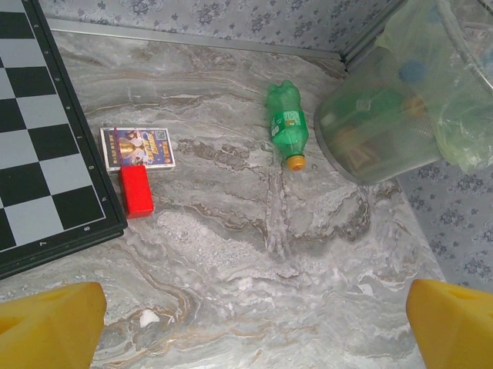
Question: From the wrist camera, does the green soda bottle near 286,117 show up left or right of the gripper?
[A] left
[B] right
Answer: B

Question: How far is the chessboard near 60,209 in front of your fingers, counting only the gripper's forward direction?
[A] 4 centimetres
[B] 9 centimetres
[C] 20 centimetres
[D] 2 centimetres
Answer: C

Question: What lateral offset separates the chessboard near 60,209 from the gripper's fingertips?
[A] left 20 centimetres
[B] right 20 centimetres
Answer: A

Question: what sideways move puts the gripper in line with the red block near 134,181?
[A] right 15 centimetres
[B] left 15 centimetres
Answer: B

